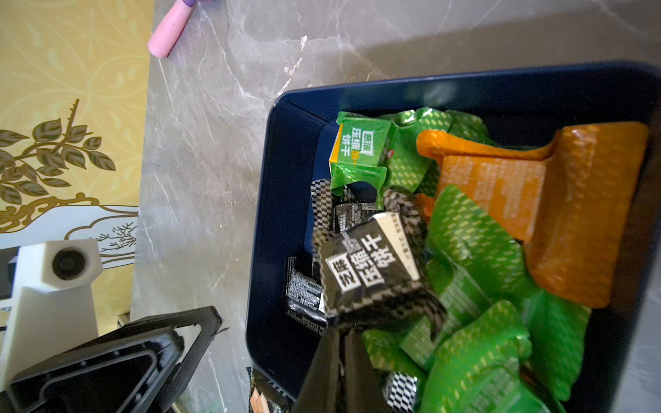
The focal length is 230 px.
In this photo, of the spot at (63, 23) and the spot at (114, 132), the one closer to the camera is the spot at (63, 23).
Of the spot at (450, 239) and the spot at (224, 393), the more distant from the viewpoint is the spot at (224, 393).
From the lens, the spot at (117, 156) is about 46.5 centimetres away.
